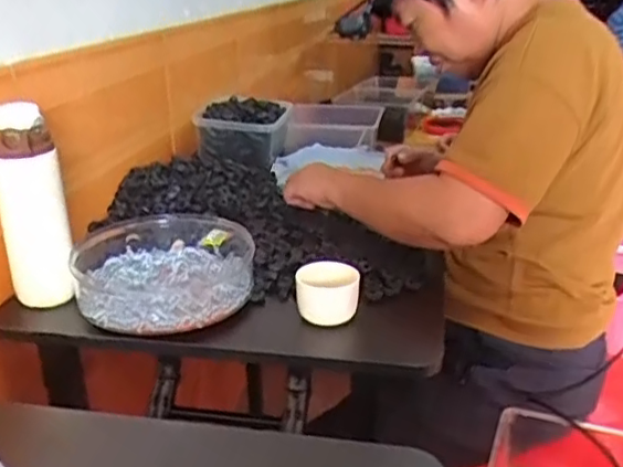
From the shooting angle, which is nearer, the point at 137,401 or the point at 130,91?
the point at 137,401

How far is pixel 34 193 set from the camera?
2.316 ft

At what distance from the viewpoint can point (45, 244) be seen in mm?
733

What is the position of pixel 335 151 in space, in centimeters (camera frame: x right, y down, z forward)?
(4.6, -15.9, 130.7)

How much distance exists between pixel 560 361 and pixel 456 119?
1.992 metres

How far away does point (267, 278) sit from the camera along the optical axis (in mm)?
807

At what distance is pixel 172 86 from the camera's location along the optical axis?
1193 millimetres

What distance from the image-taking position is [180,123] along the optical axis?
1219 millimetres

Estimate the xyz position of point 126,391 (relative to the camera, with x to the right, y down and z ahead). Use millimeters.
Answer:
(-288, 246, 1047)

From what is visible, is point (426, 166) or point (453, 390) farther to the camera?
point (426, 166)

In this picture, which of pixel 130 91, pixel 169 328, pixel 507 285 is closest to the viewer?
pixel 169 328

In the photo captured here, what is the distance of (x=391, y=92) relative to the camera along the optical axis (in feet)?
9.251

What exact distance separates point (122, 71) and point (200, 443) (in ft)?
2.555

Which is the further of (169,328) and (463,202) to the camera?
(463,202)

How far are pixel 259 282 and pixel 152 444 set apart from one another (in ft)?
0.938

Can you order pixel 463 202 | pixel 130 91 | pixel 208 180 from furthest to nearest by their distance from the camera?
pixel 130 91
pixel 208 180
pixel 463 202

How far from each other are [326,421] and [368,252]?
25.2 cm

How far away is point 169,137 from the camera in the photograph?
122.5 centimetres

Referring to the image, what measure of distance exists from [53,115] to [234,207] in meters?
0.411

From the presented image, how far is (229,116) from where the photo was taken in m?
1.258

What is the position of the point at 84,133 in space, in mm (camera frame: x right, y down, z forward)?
(-401, -177, 1189)

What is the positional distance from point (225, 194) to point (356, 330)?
1.240 feet

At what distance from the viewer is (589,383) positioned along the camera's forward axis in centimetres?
94.8
